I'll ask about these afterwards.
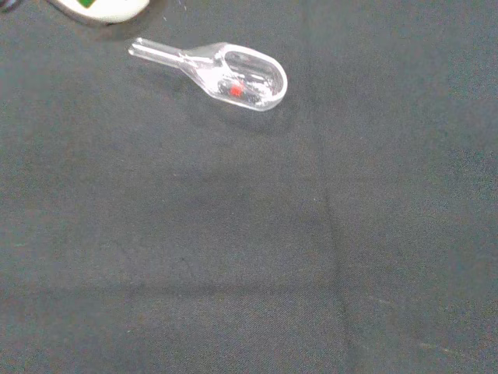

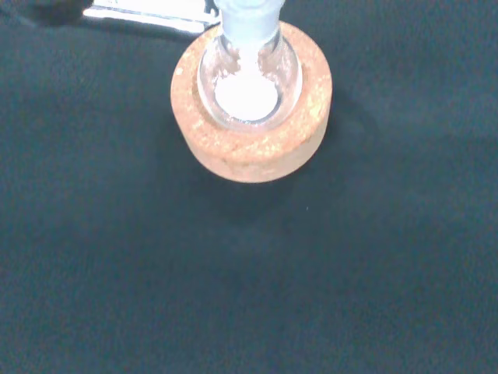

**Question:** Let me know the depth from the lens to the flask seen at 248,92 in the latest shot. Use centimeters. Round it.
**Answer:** The camera sees the flask seen at 248,92 in the latest shot at a depth of 22 centimeters.

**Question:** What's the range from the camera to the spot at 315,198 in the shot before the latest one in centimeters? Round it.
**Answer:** Seen from the camera, the spot at 315,198 in the shot before the latest one lies at a depth of 31 centimeters.

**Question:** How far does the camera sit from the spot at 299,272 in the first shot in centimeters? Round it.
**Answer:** The distance between the lens and the spot at 299,272 in the first shot is 29 centimeters.

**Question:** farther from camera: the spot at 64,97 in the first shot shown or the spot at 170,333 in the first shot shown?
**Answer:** Measured from the camera, the farther of the spot at 64,97 in the first shot shown and the spot at 170,333 in the first shot shown is the spot at 64,97 in the first shot shown.

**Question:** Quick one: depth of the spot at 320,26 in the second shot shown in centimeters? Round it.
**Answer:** The spot at 320,26 in the second shot shown sits 28 centimeters from the camera.

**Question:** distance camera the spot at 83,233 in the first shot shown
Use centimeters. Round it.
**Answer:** The distance between the lens and the spot at 83,233 in the first shot shown is 28 centimeters.

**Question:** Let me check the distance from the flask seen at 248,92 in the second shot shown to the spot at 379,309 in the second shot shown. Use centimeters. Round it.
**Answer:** The estimated distance from the spot at 379,309 in the second shot shown to the flask seen at 248,92 in the second shot shown is 12 centimeters.

